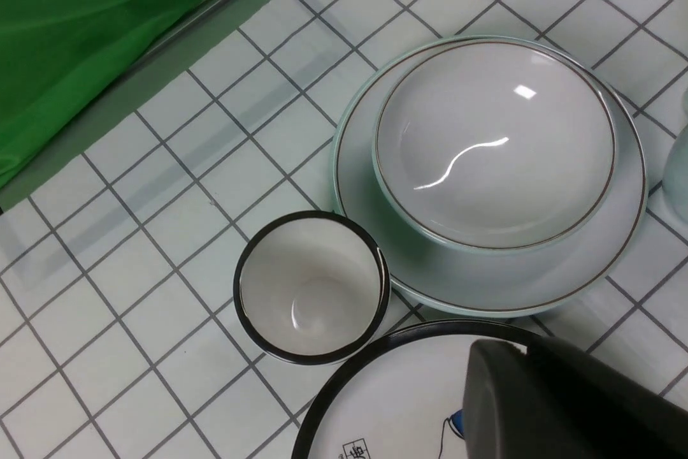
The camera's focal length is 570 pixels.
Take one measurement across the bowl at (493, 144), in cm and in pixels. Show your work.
True size: about 12.6 cm
Opposite edges: (372, 147), (616, 147)
Apparent size = 616 - 372 = 244 px
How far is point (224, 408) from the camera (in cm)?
34.0
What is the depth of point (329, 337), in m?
0.334
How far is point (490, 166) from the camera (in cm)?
35.4
